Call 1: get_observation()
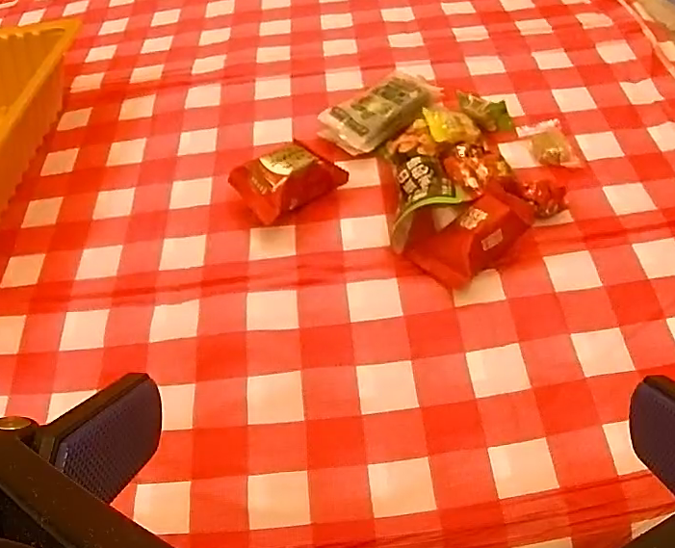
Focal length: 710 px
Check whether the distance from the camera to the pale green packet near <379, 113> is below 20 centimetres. No.
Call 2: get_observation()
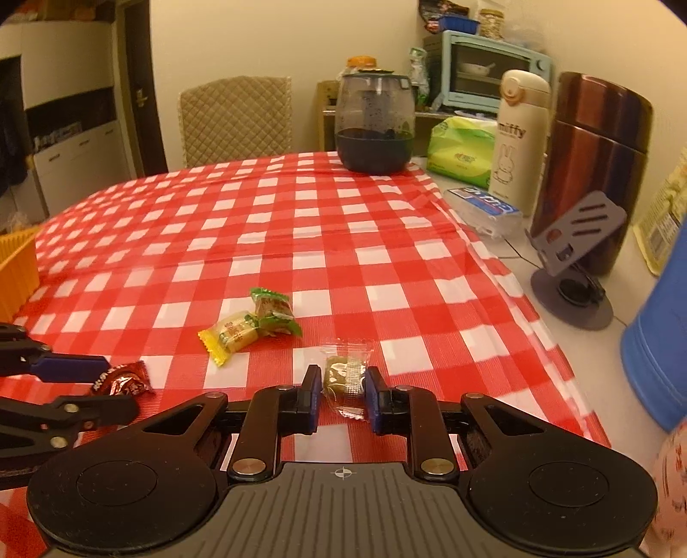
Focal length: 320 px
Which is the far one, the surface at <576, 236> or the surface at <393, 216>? The surface at <393, 216>.
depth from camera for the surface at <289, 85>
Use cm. 95.2 centimetres.
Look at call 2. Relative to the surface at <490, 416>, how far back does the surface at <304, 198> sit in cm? 31.9 centimetres.
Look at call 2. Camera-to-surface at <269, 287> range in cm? 24.6 centimetres.
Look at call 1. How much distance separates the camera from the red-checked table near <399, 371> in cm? 35.6 centimetres.
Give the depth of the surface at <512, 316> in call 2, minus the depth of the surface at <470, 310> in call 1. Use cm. -16.3 centimetres.
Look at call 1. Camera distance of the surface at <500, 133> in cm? 47.6 centimetres.
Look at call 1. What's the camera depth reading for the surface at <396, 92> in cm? 48.9 centimetres.
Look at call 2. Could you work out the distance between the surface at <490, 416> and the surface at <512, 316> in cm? 16.3 centimetres.
